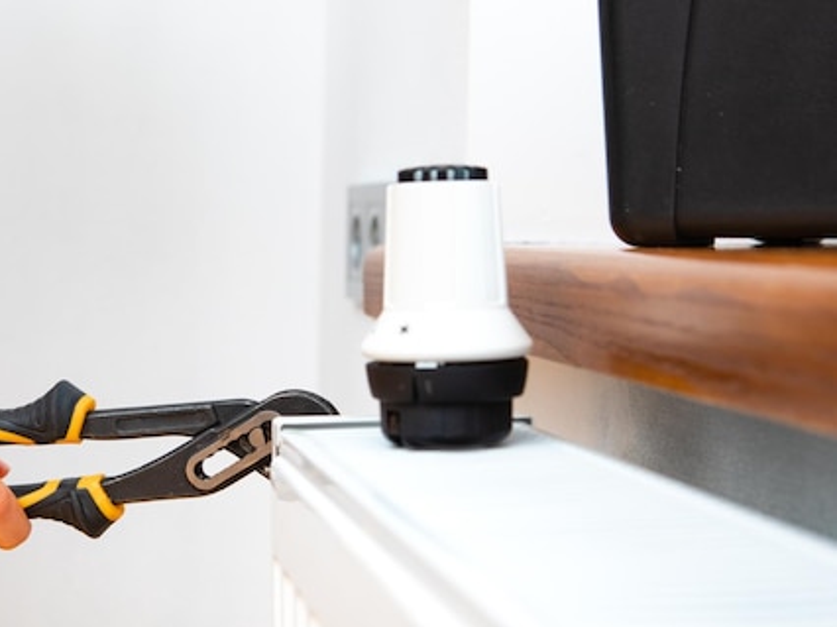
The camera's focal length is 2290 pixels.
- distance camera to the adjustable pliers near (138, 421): 0.939 m
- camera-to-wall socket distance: 1.530 m
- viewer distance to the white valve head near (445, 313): 0.836 m
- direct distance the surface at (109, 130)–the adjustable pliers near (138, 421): 0.799 m
